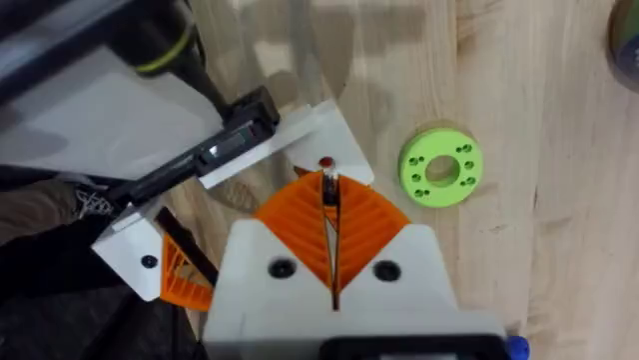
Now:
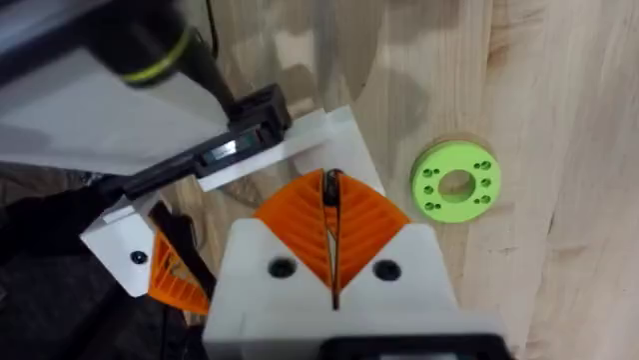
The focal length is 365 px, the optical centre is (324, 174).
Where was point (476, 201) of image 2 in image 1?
[462, 183]
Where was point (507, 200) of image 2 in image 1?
[491, 180]
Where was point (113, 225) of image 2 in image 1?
[122, 232]
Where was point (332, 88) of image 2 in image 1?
[315, 90]
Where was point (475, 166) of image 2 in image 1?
[457, 150]
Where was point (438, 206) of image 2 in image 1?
[427, 192]
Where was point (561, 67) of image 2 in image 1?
[525, 49]
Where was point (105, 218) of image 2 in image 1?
[114, 226]
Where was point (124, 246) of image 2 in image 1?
[134, 251]
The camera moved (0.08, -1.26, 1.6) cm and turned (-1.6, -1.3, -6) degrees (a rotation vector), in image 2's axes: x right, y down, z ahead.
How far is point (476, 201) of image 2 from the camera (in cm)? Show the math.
Same point in image 1: (462, 183)
Lens distortion: small
Corrected for the turn = (462, 183) rotated by (1.6, 1.3, 6) degrees = (470, 188)
Disparity in y = 188 - 201 = -13 px
Pixels from centre = 188 - 174 = 14 px
Depth = (focal length * move down - pixels from centre * move ahead) / disparity = (365 * (-1.26) - 14 * 1.6) / (-13) = (-459.9 - 22.4) / (-13) = -482.3 / (-13) = 37.1 cm
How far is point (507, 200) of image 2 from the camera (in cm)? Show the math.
Same point in image 1: (491, 180)
Lens distortion: small
Corrected for the turn = (491, 180) rotated by (1.6, 1.3, 6) degrees = (500, 188)
Disparity in y = 188 - 200 = -12 px
Pixels from centre = 188 - 174 = 14 px
Depth = (focal length * move down - pixels from centre * move ahead) / disparity = (365 * (-1.26) - 14 * 1.6) / (-12) = (-459.9 - 22.4) / (-12) = -482.3 / (-12) = 40.2 cm
